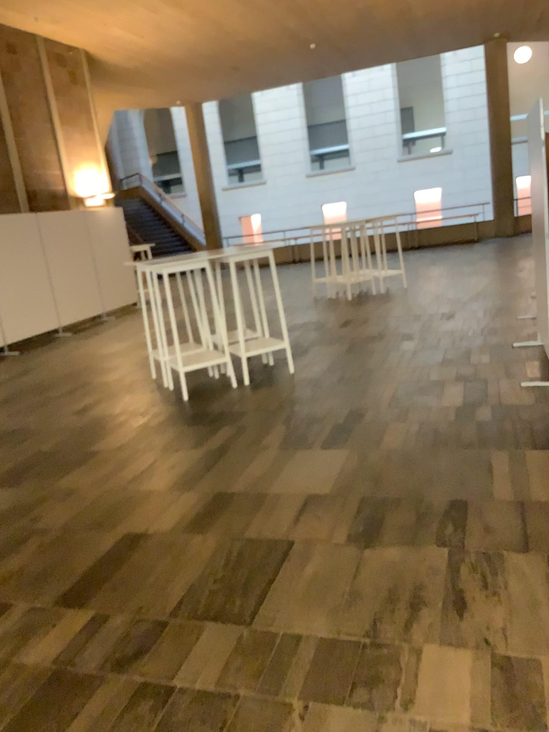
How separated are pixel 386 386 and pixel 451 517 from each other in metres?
2.12

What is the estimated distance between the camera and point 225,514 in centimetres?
314

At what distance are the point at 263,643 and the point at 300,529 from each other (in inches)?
31.3

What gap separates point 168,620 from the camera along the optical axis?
234 cm

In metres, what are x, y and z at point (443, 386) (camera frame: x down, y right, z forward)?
(0.21, 1.29, 4.65)

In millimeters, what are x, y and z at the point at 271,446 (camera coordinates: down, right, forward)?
(573, -10, 4000)

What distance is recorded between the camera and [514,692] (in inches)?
70.7

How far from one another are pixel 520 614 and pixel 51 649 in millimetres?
1689

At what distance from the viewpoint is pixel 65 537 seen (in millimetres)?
3125

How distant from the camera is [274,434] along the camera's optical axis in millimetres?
4207

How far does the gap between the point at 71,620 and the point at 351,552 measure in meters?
1.17

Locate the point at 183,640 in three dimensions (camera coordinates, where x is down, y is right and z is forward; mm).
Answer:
(1018, -325, 2215)

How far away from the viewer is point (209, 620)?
2309 millimetres

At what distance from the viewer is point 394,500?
10.0 ft

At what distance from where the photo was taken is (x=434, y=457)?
11.4 feet

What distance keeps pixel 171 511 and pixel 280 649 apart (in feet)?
4.23

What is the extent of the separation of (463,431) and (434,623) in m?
1.84

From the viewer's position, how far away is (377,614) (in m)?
2.20
